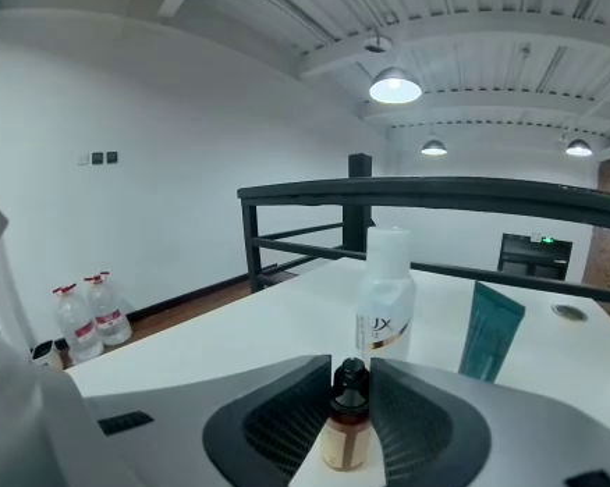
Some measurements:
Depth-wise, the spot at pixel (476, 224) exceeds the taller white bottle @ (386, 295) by 12.8ft.
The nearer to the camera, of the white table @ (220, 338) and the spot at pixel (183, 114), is the white table @ (220, 338).
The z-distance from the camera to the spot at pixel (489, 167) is 11.9ft.
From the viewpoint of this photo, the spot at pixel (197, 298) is 7.1ft away.
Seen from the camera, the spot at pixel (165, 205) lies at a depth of 6.0ft.
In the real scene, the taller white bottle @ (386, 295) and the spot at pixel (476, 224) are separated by 18.6ft, point to point.
